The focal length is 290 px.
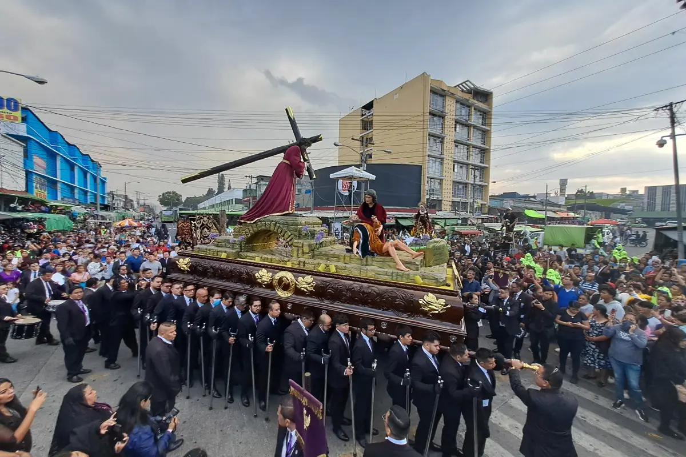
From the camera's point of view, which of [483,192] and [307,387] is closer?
[307,387]

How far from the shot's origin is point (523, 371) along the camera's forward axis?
734 cm

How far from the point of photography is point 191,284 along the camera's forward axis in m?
7.90

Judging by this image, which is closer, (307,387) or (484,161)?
(307,387)

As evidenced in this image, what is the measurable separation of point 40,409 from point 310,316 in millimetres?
4975

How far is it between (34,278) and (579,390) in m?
13.8

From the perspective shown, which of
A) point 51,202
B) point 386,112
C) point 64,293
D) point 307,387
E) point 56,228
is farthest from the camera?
point 386,112

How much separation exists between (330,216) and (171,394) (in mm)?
24501

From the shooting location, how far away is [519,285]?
7758 mm

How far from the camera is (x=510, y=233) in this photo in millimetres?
16156

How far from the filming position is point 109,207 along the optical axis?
55438 millimetres

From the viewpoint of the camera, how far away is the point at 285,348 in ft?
17.0

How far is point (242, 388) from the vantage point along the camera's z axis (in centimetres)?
579

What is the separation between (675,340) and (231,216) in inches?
1274

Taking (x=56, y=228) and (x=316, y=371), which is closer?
(x=316, y=371)

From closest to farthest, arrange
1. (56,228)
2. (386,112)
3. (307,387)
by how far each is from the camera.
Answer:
1. (307,387)
2. (56,228)
3. (386,112)

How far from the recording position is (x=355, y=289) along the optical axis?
5.93m

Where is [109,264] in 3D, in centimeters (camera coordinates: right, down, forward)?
(-871, 133, 1095)

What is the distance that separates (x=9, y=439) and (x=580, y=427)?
7.91 m

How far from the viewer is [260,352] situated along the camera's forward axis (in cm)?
568

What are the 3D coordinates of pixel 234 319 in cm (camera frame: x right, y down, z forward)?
(-218, 183, 591)

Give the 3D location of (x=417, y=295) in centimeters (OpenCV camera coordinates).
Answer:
(137, 123, 540)

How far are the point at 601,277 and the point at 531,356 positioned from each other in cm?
559
